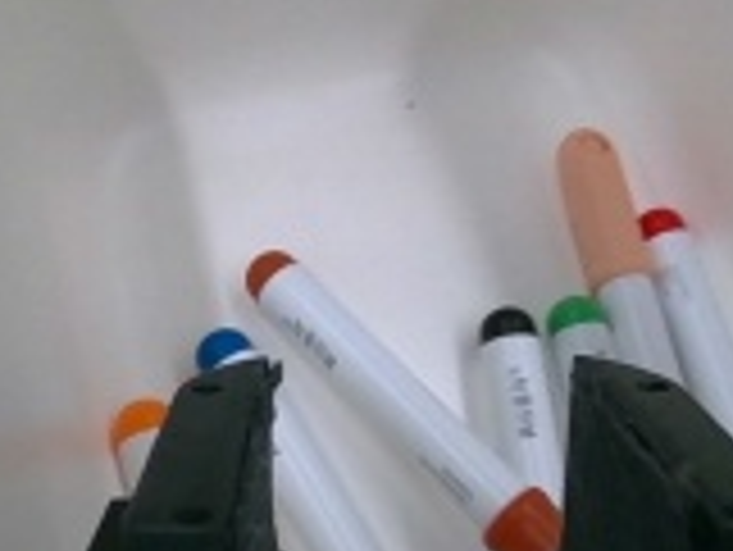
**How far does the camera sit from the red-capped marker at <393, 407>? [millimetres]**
239 millimetres

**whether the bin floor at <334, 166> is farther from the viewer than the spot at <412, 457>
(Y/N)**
Y

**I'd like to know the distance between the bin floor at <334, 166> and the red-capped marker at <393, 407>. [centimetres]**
7.4 centimetres

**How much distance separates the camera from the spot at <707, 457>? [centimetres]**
8.3 centimetres

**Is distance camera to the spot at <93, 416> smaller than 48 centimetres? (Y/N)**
Y

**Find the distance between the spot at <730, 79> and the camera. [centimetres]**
24.8 centimetres

